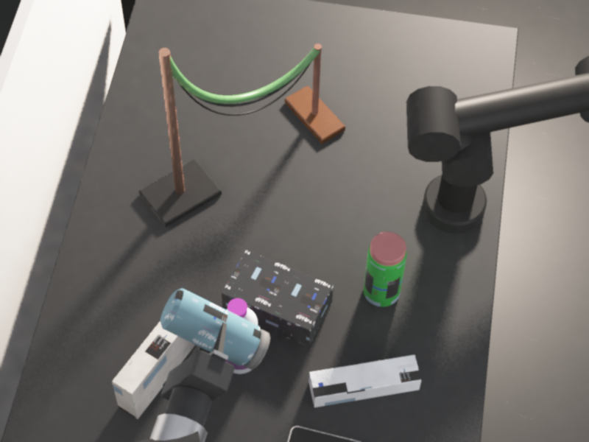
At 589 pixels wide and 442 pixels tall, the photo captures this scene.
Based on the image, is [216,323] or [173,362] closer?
[216,323]

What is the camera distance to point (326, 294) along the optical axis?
2.08 meters

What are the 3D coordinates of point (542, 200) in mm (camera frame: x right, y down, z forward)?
(596, -50, 3049)

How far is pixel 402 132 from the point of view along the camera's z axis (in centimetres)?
233.0

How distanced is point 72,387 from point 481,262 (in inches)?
28.48

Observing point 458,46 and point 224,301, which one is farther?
point 458,46

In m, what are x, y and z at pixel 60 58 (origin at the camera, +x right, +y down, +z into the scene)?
(-0.412, -0.285, 2.225)

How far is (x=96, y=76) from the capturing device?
250.6 cm

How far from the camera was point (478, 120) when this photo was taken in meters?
2.03

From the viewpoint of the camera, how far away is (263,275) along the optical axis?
82.59 inches

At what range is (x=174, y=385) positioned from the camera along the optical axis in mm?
1781

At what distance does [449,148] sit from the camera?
6.601 feet

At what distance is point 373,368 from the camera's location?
203.6cm

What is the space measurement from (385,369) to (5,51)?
781mm

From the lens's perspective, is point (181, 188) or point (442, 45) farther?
point (442, 45)

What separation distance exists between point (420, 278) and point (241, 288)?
0.32 metres

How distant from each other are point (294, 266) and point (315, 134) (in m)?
0.28
